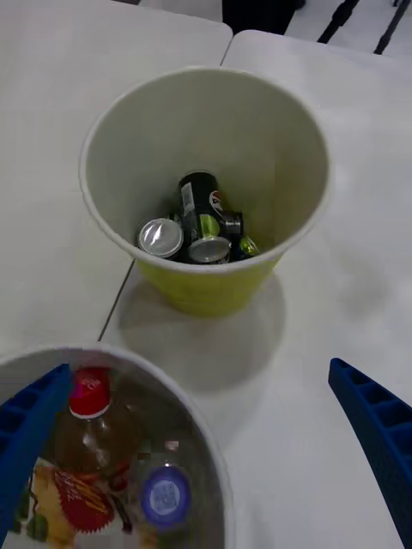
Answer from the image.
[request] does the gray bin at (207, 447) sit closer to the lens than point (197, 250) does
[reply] yep
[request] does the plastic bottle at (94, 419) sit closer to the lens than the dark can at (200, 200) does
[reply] yep
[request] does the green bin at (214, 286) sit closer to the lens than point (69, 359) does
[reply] nope
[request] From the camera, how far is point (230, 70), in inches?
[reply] roughly 12.2in
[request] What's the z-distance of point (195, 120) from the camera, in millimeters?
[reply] roughly 352mm
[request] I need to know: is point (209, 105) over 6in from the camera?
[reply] yep
